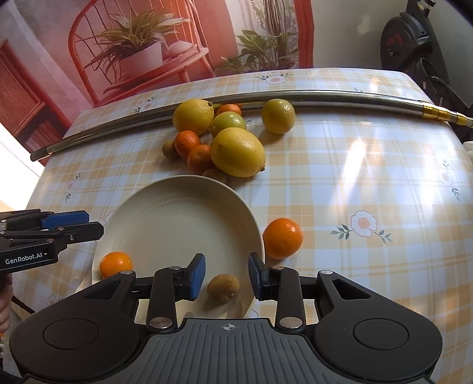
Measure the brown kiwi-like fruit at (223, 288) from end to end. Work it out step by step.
True size ≈ 2.5 cm
Edge pixels: (213, 278), (233, 298)
Size in pixels = √((233 - 213)² + (298 - 278)²) = 28 px
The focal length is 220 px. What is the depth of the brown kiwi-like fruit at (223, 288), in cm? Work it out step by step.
Depth = focal length · true size / size in pixels = 220 · 2.5 / 28 = 19.6 cm
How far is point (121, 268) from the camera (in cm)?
21.1
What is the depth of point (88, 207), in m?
0.31
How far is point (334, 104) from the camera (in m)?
0.27
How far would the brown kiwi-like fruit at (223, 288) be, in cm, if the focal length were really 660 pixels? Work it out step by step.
Depth = focal length · true size / size in pixels = 660 · 2.5 / 28 = 58.9 cm
